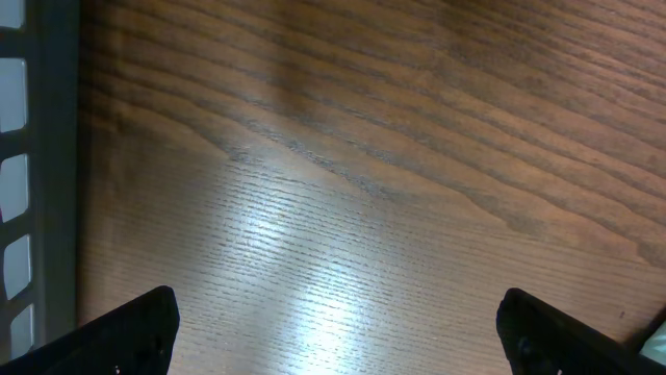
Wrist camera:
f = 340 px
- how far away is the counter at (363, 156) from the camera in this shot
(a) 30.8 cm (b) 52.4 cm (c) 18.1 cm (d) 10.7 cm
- c
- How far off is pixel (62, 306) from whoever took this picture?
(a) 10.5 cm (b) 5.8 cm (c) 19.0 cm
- c
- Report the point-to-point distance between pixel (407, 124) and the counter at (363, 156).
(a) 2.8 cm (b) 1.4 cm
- a
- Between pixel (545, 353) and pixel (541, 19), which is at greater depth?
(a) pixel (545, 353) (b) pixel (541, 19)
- b
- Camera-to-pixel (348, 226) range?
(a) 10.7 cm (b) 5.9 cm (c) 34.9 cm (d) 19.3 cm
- d
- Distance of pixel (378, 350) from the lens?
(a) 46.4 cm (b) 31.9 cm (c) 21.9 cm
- c
